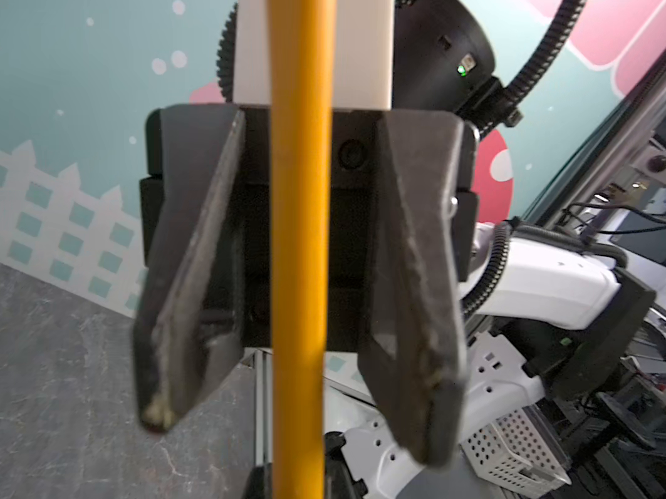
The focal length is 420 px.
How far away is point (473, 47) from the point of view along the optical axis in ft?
0.601

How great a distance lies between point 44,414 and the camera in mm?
425

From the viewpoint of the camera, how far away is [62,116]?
0.523 meters

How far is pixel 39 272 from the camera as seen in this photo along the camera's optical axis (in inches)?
23.89

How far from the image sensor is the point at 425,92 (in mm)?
186

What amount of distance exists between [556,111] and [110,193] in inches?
25.54

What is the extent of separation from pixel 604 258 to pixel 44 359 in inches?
23.66

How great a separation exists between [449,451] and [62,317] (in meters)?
0.620

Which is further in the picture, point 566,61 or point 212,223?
point 566,61

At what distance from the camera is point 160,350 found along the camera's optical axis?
0.048 meters

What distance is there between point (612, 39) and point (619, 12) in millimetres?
30

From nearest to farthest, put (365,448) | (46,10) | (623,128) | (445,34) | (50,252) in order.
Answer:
(445,34) → (365,448) → (46,10) → (50,252) → (623,128)

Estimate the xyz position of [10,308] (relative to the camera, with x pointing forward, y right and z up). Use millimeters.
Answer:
(497, -410, -70)

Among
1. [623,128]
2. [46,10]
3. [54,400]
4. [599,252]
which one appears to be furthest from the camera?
[623,128]

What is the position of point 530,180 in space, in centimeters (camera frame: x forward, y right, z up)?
(67.7, 30.0, 9.9)

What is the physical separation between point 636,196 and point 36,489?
849 millimetres

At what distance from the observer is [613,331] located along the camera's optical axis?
1.195ft

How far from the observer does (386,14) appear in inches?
4.58

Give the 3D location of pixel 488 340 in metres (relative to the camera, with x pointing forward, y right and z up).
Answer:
(0.427, 0.150, -0.083)

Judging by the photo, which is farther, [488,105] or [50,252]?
[50,252]

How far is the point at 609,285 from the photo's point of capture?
360 millimetres

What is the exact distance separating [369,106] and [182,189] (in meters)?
0.073

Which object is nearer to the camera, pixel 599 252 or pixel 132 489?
pixel 599 252
